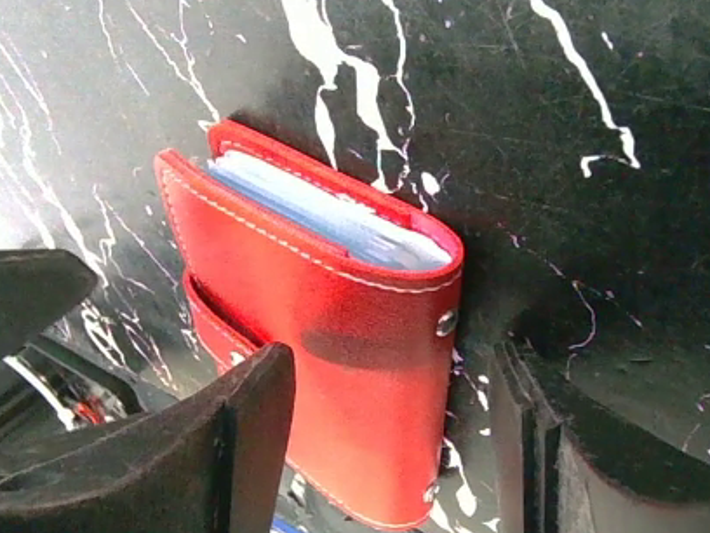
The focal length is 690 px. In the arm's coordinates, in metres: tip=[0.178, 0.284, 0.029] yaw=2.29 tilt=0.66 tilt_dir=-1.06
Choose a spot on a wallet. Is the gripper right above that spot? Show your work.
Wallet: at (366, 326)
Where the gripper would land: (390, 353)
Gap right in the image ≈ -0.002 m
Gap up in the image ≈ 0.013 m
Image right, in the arm's axes = (cos(yaw), sin(yaw)) = (cos(2.29), sin(2.29)) = (-0.659, 0.752)
Image up, in the arm's axes = (-sin(yaw), cos(yaw)) = (-0.752, -0.659)
Move = gap right · image right + gap up · image up = -0.002 · (-0.659, 0.752) + 0.013 · (-0.752, -0.659) = (-0.008, -0.010) m
New position = tip + move = (0.178, 0.284) + (-0.008, -0.010) = (0.170, 0.274) m
Length of the move = √((-0.008)² + (-0.010)²) = 0.013 m
Lined up (within 0.02 m)? 0.013 < 0.02, so yes
